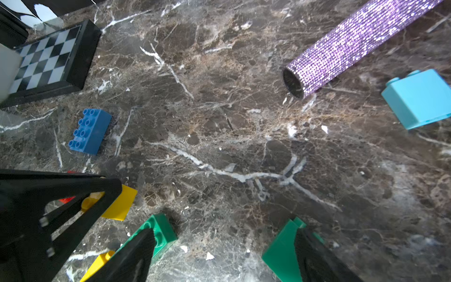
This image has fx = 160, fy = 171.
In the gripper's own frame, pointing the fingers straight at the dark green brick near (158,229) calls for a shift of 65 millimeters left and 54 millimeters down.
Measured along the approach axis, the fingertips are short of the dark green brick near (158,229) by 44 millimeters.
